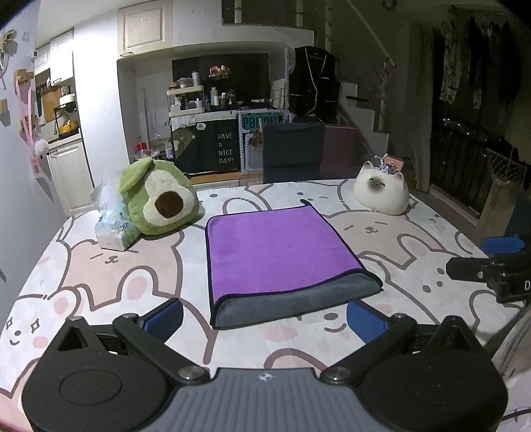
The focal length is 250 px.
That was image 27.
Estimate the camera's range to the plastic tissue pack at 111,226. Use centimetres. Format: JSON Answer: {"answer_cm": 48.1}
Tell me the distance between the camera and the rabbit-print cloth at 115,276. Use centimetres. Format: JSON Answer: {"answer_cm": 44.6}
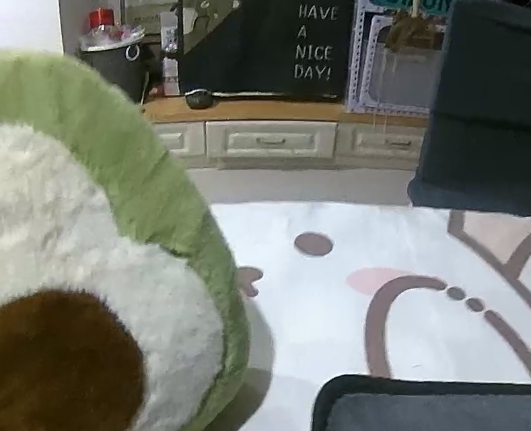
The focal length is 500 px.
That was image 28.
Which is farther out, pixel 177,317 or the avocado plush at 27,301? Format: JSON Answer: {"answer": "pixel 177,317"}
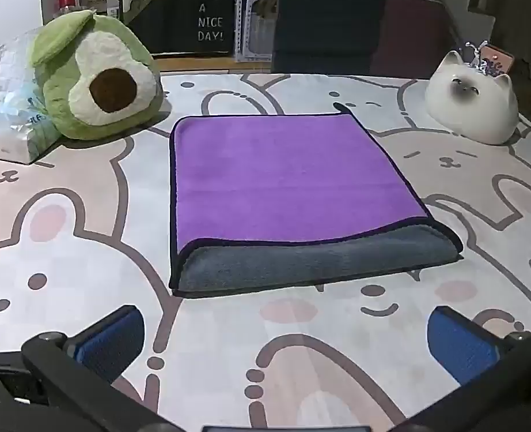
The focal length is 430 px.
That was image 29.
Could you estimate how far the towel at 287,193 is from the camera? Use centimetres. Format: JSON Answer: {"answer_cm": 50.1}
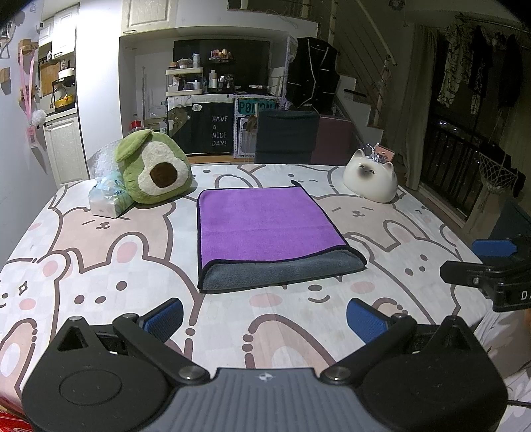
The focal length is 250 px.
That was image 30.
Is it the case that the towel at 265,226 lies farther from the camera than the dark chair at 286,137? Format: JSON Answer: {"answer": false}
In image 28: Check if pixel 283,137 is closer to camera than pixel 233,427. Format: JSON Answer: {"answer": false}
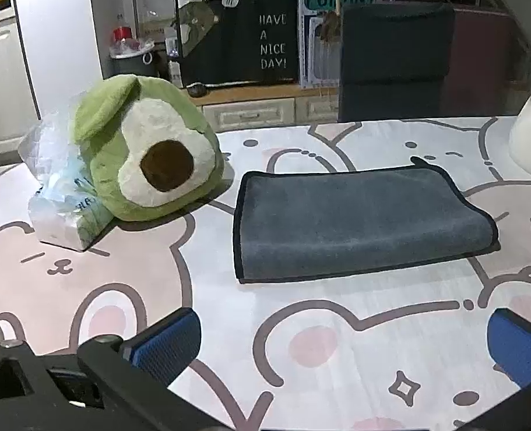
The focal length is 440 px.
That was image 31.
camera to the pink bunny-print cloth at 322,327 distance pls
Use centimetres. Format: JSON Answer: {"answer_cm": 40.6}
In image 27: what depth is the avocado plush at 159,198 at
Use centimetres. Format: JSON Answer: {"answer_cm": 52.9}
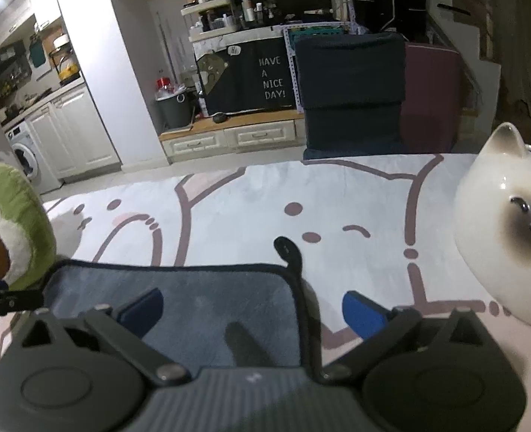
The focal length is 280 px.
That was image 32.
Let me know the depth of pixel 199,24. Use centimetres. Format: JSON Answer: {"answer_cm": 147.7}
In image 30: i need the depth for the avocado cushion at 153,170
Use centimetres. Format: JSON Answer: {"answer_cm": 52.1}
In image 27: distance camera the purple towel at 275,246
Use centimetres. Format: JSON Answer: {"answer_cm": 51.9}
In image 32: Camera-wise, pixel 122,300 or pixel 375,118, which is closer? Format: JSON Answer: {"answer": "pixel 122,300"}
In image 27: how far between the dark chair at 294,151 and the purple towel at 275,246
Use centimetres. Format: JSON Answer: {"answer_cm": 100.5}
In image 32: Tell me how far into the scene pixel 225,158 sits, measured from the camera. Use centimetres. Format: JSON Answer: {"answer_cm": 195.7}
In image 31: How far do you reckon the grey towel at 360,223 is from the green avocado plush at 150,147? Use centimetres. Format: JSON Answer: {"answer_cm": 27.3}
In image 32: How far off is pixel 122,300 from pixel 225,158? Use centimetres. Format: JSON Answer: {"answer_cm": 180.4}
